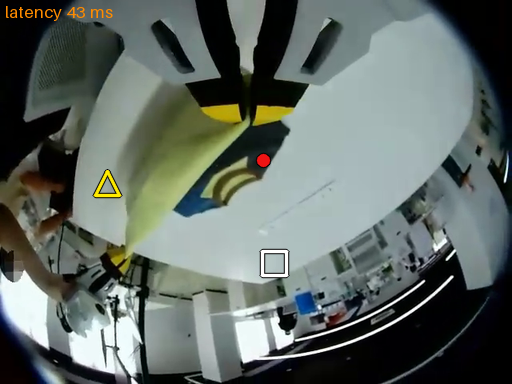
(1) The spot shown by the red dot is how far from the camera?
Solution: I'd estimate 35.8 centimeters.
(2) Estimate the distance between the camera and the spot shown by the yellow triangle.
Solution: The depth is 31.8 centimeters.
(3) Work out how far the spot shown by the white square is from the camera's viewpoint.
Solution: Somewhere near 83.1 centimeters.
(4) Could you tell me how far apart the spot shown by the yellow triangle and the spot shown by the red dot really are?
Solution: It's about 39.2 centimeters.
